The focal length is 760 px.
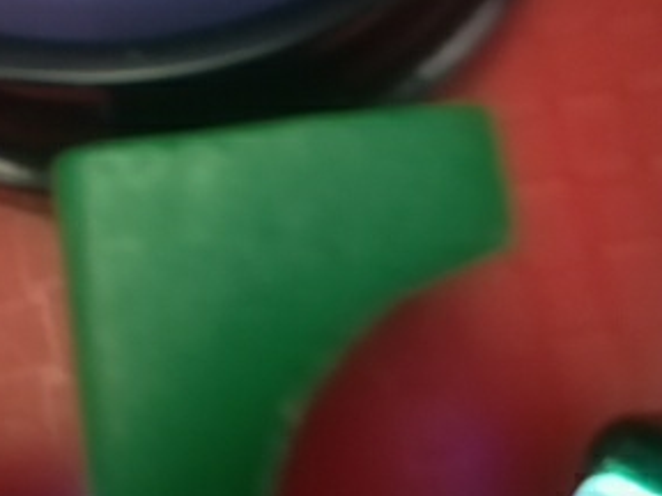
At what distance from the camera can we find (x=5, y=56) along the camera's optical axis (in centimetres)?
5.3

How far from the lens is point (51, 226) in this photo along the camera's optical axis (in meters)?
0.079

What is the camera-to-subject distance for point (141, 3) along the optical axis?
0.050 meters

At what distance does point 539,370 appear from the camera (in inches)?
3.17

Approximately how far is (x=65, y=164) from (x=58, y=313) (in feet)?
0.109

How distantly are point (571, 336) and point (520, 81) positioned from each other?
0.094 feet

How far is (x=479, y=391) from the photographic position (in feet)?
0.261

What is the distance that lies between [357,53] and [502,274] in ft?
0.102

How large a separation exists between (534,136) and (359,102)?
2.6 centimetres

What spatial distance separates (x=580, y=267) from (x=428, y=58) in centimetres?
3.0

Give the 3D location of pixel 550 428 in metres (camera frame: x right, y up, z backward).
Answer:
(0.023, -0.019, -0.080)

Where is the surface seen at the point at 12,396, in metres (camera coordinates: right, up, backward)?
(-0.033, -0.015, -0.076)

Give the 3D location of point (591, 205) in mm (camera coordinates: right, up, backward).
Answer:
(29, 5, -84)

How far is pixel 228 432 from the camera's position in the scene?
46 millimetres

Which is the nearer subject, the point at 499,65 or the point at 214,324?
the point at 214,324

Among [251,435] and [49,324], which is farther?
[49,324]

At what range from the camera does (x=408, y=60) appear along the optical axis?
0.068 m

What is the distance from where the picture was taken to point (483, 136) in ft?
0.170

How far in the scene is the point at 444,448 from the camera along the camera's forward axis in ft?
0.257

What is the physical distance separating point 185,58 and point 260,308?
0.77 inches

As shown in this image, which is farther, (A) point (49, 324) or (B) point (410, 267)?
(A) point (49, 324)
